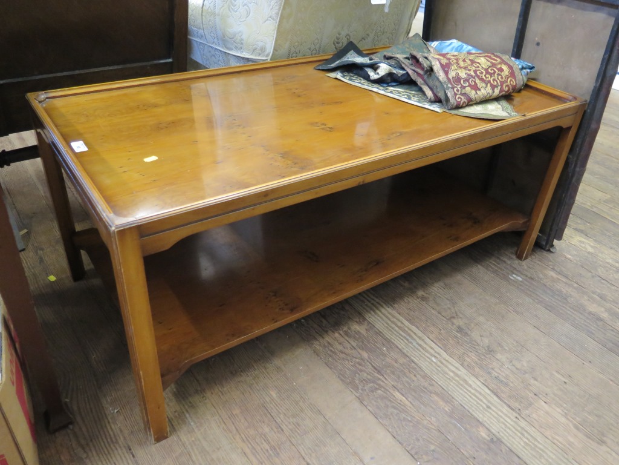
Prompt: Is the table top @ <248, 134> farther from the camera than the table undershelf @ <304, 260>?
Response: No

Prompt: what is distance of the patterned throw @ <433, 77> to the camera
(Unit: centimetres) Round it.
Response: Roughly 181 centimetres

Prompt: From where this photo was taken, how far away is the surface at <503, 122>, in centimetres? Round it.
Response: Roughly 173 centimetres

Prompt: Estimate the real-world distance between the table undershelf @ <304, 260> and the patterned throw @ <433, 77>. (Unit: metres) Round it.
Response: Roughly 0.54 metres

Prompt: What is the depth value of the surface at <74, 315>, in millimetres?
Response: Roughly 1825 millimetres

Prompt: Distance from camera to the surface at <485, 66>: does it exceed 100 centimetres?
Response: Yes

